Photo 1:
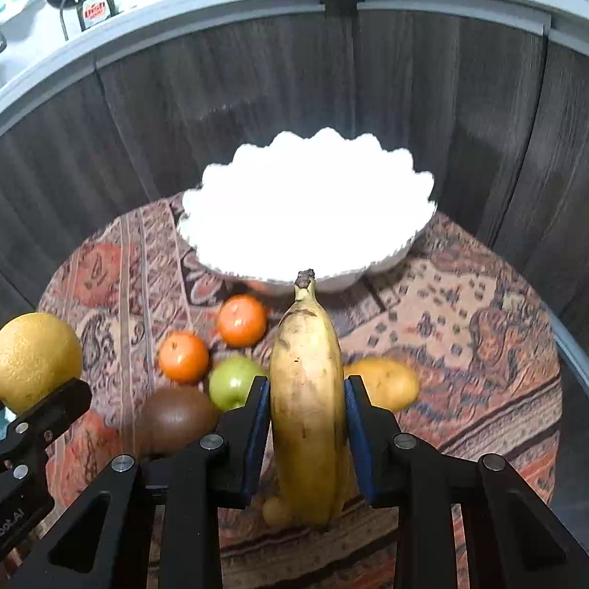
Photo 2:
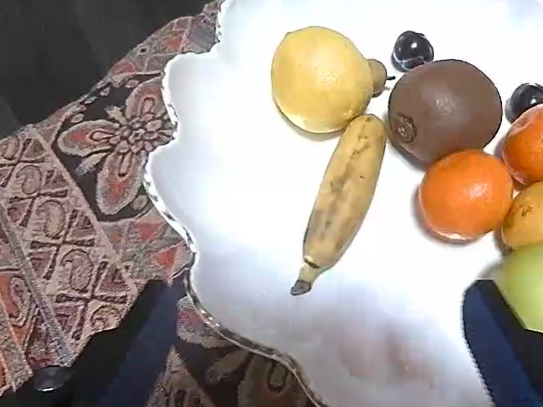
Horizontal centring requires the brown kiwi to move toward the left.
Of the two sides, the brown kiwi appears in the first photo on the left.
